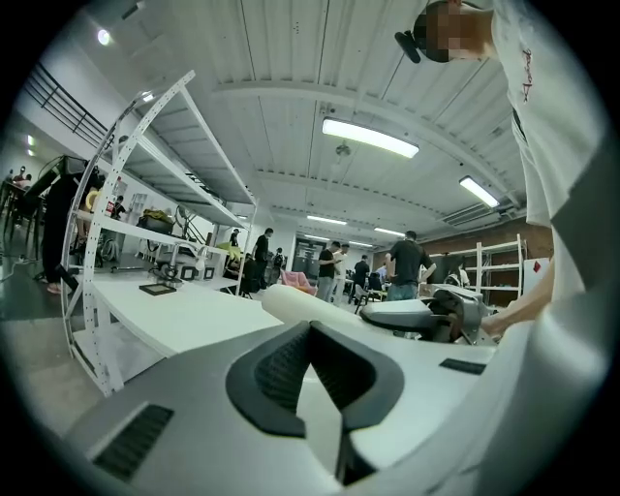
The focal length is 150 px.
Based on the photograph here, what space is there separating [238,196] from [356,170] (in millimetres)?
2041

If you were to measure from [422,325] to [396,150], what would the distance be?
6.487 feet

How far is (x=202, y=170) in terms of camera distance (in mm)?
1306

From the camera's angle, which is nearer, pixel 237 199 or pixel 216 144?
pixel 216 144

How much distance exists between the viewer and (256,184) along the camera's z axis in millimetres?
3211

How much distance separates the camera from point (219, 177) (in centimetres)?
146.3

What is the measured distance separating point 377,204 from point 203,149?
3651 mm

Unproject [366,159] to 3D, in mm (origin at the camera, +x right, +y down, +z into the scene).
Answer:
(953, -1392, 2081)

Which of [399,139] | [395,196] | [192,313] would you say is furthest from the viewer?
[395,196]

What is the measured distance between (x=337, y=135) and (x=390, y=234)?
3.995 m

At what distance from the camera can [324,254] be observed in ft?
10.395

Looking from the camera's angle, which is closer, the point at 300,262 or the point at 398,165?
the point at 398,165

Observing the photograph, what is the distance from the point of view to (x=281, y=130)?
178.0cm

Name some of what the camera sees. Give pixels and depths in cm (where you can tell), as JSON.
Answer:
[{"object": "table", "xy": [185, 315], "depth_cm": 38.6}, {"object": "metal shelving rack", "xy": [172, 170]}, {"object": "roll", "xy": [301, 305]}]

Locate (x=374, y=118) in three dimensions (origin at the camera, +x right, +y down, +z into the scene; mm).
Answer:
(796, -1515, 1334)

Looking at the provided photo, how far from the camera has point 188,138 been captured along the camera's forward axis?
2.732 feet

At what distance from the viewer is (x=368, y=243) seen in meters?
4.467

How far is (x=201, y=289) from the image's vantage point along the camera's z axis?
0.725 meters
